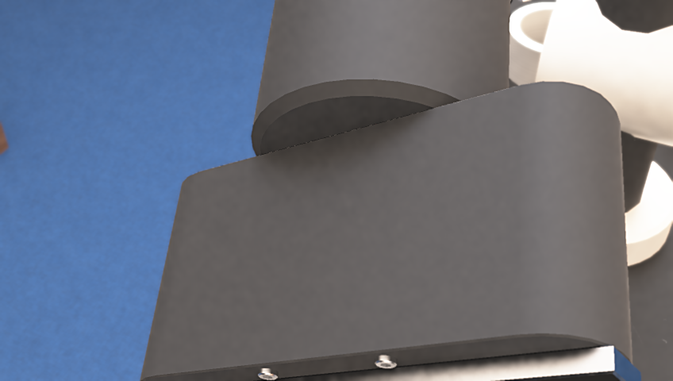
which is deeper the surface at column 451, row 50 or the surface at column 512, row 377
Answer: the surface at column 451, row 50
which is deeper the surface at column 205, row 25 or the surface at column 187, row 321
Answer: the surface at column 205, row 25
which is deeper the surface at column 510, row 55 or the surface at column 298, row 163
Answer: the surface at column 510, row 55
